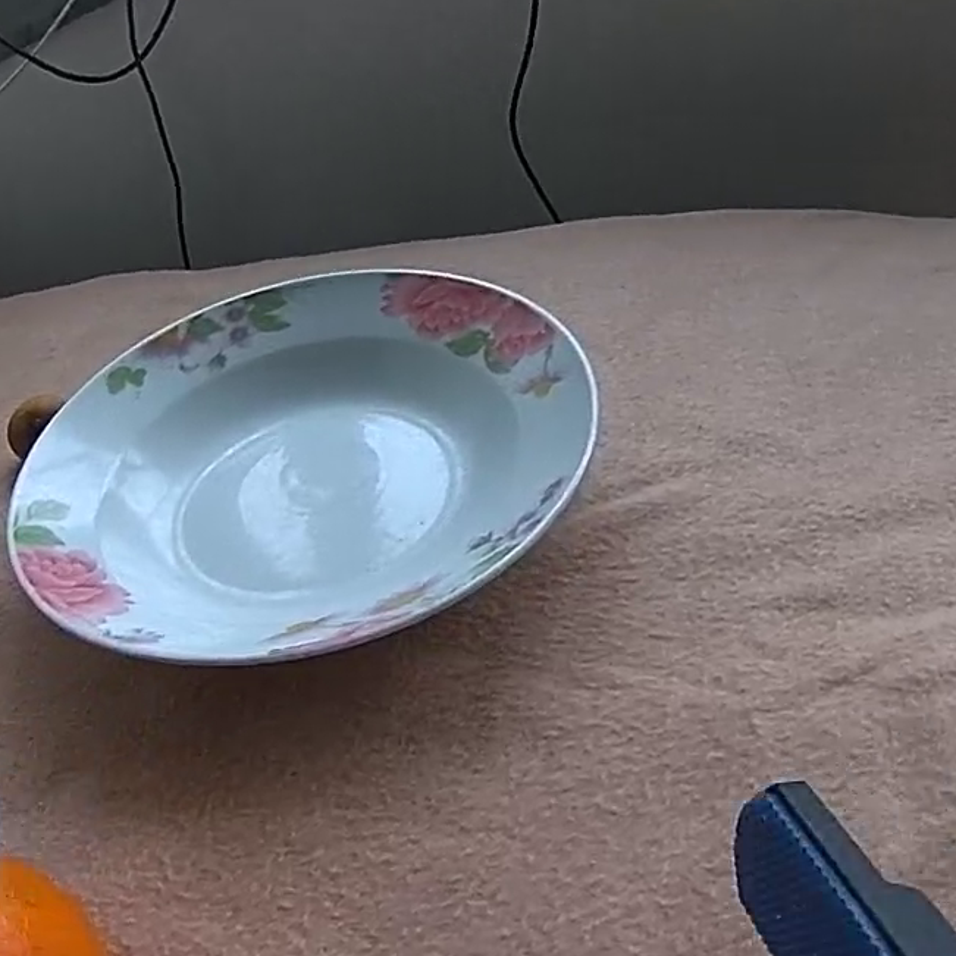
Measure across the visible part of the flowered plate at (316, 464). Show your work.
True size ≈ 17.4 cm
Opposite edges: (10, 554), (593, 384)
Apparent size = sqrt((593 - 10)^2 + (554 - 384)^2) = 607 px
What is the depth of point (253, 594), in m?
0.25
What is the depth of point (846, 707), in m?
0.18
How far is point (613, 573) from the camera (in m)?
0.23
